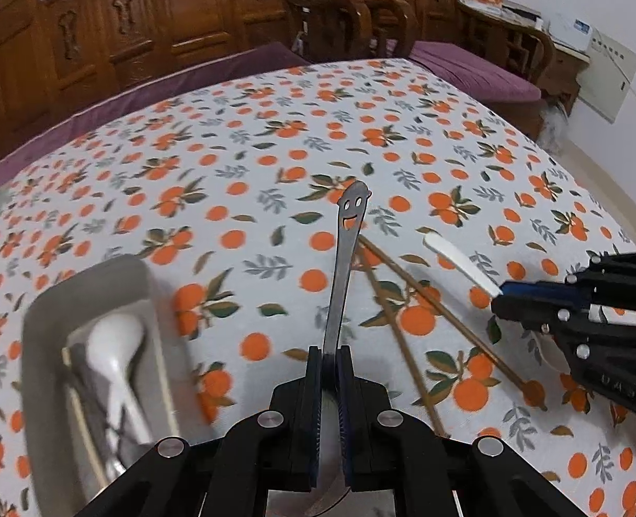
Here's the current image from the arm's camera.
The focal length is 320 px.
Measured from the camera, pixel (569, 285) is 15cm away.
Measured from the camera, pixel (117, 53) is 79cm away.
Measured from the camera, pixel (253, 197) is 31cm away.
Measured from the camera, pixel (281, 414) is 8cm away.
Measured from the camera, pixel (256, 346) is 21cm away.
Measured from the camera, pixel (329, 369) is 12cm away.
